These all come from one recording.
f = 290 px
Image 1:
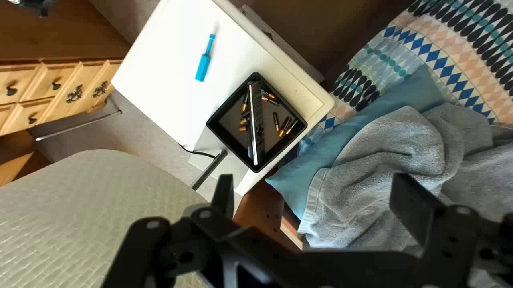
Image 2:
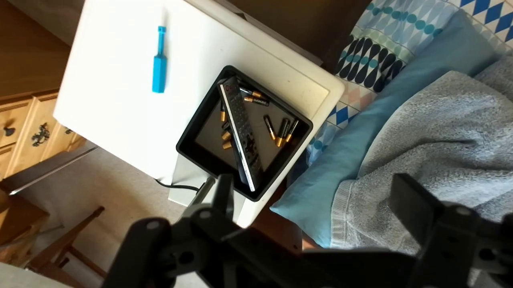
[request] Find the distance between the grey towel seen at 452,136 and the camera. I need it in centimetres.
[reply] approximately 41.9 centimeters
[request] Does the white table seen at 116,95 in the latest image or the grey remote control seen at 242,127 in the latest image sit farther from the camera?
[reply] the white table
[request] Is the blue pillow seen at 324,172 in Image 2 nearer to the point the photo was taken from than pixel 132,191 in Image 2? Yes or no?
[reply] yes
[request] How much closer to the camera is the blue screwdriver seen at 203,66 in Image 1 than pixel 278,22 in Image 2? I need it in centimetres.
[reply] 36.9 centimeters
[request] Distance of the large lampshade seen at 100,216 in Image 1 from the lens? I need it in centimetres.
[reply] approximately 26.8 centimeters
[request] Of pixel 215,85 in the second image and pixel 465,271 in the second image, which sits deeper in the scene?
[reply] pixel 215,85 in the second image
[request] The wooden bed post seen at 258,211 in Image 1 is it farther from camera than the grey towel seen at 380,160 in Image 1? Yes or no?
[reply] yes
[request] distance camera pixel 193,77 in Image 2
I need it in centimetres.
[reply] approximately 52.0 centimeters
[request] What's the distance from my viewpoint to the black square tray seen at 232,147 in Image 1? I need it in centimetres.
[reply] approximately 69.4 centimeters
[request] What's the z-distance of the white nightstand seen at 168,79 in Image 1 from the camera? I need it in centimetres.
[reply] approximately 73.8 centimeters
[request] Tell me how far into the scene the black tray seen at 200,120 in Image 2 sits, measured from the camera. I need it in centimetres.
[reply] approximately 50.7 centimeters
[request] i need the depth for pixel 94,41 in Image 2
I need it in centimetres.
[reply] approximately 53.3 centimeters
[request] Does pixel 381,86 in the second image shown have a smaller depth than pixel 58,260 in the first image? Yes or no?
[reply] no
